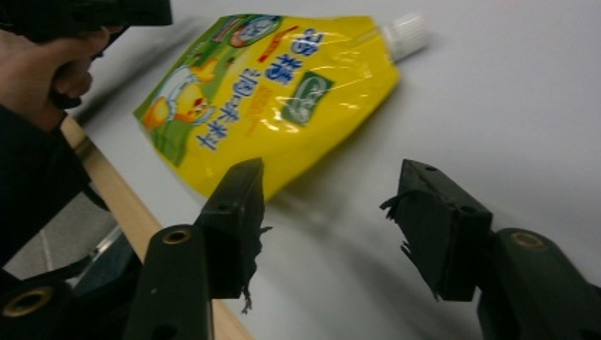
Q1. Taking 8 centimetres as the threshold, is the spot at (461, 19) beyond it from the camera?
A1. Yes

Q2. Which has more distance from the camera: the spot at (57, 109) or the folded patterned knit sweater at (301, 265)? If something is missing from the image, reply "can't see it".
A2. can't see it

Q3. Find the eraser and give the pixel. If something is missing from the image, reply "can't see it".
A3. can't see it

Q4. camera distance: the spot at (528, 180) less than the spot at (102, 68)?
A4. Yes

Q5. Can you see the pouch?
A5. Yes

